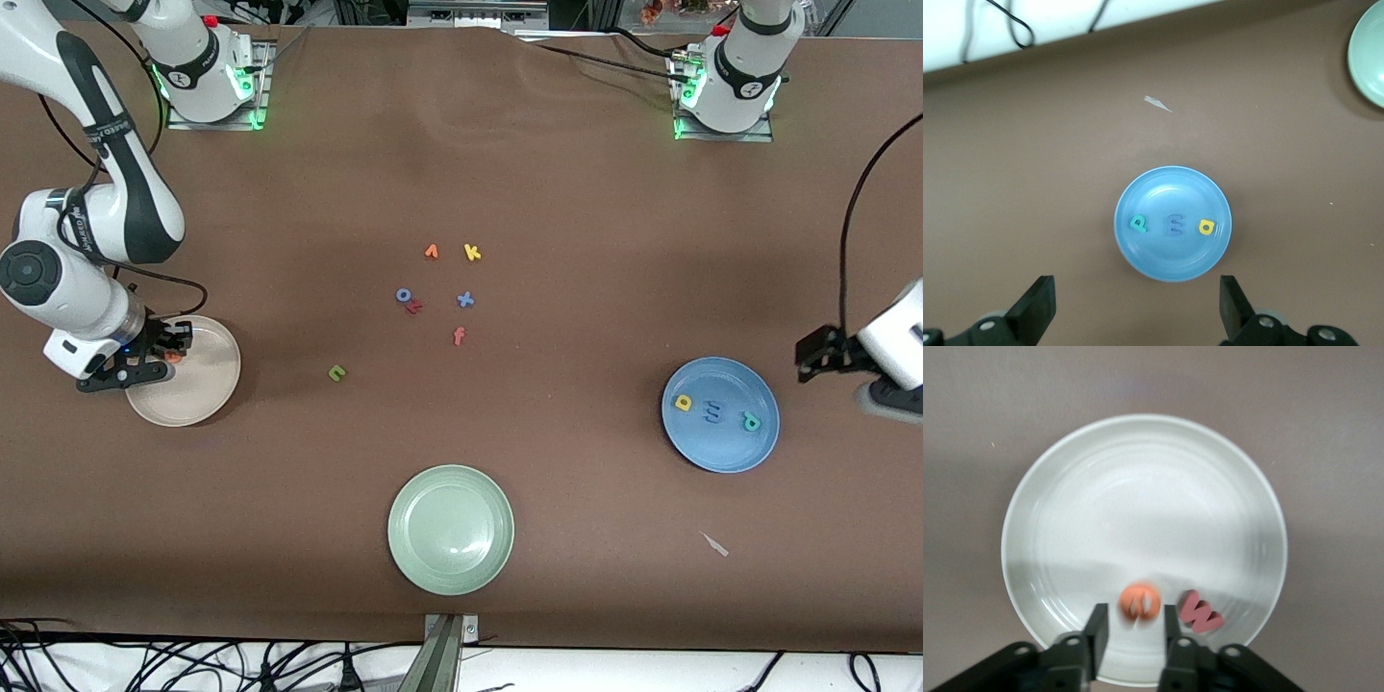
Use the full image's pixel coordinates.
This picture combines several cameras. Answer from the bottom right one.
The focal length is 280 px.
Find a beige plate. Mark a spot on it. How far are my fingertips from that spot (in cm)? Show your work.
Where the fingertips would meet: pixel (1136, 621), depth ≈ 16.4 cm
Beige plate: pixel (1139, 490), depth ≈ 20.3 cm
Forward = object depth - fingertip depth = 20.3 - 16.4 = 3.9 cm
Right of the fingertips ≈ 0.0 cm
Down from the fingertips ≈ -8.1 cm
Straight-line distance = sqrt(forward^2 + right^2 + down^2) = sqrt(3.9^2 + 0.0^2 + (-8.1)^2) = 9.0 cm
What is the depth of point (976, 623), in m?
0.234
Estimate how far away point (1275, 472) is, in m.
0.212
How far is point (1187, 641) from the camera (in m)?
0.116
